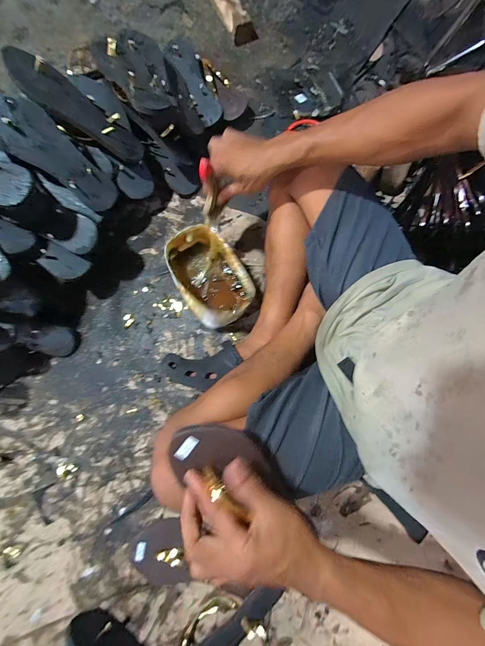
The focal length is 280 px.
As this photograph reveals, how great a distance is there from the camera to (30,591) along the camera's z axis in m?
0.555

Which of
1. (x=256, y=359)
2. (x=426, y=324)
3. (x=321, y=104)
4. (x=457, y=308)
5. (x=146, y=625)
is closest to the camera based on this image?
(x=457, y=308)

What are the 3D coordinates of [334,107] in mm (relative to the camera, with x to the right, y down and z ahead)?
(230, -538, 649)

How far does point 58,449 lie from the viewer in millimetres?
596

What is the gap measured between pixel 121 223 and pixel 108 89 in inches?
10.27

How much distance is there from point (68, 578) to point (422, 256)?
99.3 cm

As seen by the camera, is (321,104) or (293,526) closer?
(293,526)

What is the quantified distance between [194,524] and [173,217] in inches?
23.70

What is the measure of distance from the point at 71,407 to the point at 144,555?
0.315 meters

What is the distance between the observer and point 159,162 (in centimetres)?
63.5

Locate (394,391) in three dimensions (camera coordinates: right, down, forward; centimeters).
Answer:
(17.7, 7.7, 32.2)

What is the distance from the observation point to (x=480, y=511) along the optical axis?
0.204 meters

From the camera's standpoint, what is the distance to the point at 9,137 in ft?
1.508

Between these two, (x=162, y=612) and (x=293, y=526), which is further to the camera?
(x=162, y=612)

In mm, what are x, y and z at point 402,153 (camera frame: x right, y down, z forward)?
(204, -218, 335)

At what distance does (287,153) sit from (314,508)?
0.637 metres

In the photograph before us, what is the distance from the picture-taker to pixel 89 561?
22.35 inches

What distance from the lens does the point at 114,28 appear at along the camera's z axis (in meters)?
0.750

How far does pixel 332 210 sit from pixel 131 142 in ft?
1.424

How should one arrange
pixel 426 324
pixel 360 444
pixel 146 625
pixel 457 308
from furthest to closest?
pixel 146 625, pixel 360 444, pixel 426 324, pixel 457 308

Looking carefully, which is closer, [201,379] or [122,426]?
[201,379]

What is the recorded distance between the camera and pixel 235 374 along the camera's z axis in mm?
448

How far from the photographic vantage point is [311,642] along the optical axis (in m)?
0.554
